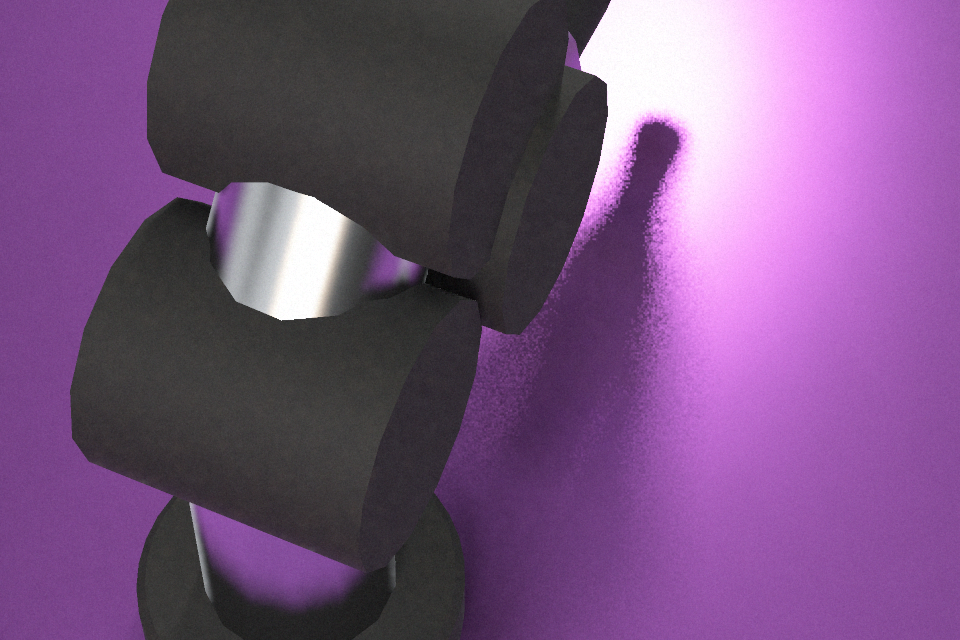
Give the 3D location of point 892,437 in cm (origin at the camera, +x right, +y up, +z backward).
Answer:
(19.1, -5.4, -92.2)

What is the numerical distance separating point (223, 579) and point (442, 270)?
0.18 meters

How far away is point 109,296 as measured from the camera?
0.69m

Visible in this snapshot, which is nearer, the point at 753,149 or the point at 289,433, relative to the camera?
the point at 289,433

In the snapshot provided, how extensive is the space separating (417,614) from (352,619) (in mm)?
32

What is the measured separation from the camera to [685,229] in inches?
39.22

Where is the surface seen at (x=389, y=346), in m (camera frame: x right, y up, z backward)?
(-0.031, -0.009, -0.673)

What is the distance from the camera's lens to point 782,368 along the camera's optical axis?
37.19 inches

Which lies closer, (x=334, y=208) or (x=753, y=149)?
(x=334, y=208)

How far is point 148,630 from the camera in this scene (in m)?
0.82

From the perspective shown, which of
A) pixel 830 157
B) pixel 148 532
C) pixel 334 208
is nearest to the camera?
pixel 334 208

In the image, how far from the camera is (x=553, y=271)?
0.79 metres

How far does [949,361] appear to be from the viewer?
3.114 feet

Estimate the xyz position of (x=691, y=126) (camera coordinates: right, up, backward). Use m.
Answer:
(0.111, 0.101, -1.039)

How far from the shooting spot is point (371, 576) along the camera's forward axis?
78.8cm

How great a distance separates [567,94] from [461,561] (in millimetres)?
221

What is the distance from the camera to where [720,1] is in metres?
1.10

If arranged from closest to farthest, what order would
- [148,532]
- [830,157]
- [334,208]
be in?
[334,208] → [148,532] → [830,157]

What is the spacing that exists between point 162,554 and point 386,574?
0.10 metres

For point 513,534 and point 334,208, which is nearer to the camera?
point 334,208

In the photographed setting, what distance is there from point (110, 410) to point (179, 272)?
0.177ft

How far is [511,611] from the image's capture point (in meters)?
0.86

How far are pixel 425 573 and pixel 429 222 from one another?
22.6cm
